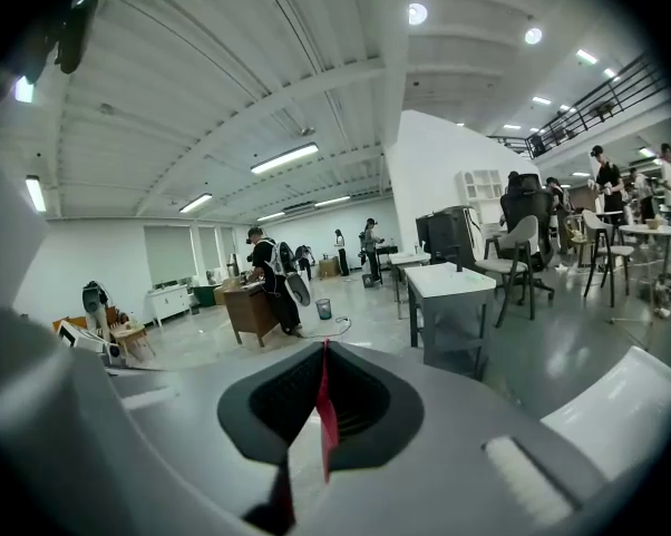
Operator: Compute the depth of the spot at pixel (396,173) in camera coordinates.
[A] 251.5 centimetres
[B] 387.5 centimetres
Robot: [A]
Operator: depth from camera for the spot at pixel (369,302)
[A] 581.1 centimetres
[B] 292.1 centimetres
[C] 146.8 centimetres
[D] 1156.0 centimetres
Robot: [B]
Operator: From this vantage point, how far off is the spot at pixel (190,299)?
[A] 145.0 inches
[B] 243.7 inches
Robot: [A]
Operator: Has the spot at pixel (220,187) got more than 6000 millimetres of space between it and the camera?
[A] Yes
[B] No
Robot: [B]
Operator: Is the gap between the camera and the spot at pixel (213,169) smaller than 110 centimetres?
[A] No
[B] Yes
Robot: [A]
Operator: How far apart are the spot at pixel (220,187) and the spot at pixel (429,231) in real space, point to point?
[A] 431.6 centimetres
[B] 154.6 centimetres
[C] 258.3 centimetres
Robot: [A]
